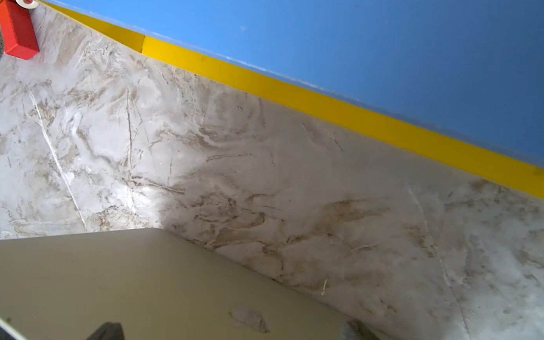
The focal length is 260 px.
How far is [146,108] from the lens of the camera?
0.30m

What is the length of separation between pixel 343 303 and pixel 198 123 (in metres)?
0.23

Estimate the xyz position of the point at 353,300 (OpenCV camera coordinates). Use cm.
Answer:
(7.8, 12.0, 26.7)

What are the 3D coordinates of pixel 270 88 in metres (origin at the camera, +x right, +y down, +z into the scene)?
(-0.004, -0.075, 0.270)

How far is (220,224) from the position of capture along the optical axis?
291 millimetres

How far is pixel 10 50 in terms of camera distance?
30.9 cm

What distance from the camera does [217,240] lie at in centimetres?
29.3

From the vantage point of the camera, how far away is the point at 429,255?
25.2 centimetres

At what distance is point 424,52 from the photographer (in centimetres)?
11.5

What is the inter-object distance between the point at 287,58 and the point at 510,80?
0.08 metres

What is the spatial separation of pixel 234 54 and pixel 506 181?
229mm

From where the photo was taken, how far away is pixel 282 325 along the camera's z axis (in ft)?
0.62

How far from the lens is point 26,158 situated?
35.0 cm

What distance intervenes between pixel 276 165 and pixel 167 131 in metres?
0.14

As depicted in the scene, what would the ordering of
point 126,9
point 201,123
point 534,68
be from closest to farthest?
point 534,68, point 126,9, point 201,123

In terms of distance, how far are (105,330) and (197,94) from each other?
24.8 centimetres

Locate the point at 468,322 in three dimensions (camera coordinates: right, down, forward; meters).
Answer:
(0.167, 0.124, 0.249)

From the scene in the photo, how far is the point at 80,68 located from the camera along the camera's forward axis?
31.9 centimetres

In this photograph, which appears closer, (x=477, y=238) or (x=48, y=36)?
(x=477, y=238)

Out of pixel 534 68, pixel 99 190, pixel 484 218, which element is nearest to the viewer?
pixel 534 68

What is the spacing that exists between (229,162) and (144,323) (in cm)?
18.0

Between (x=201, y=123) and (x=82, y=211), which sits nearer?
(x=201, y=123)

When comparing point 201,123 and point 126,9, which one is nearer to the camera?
point 126,9
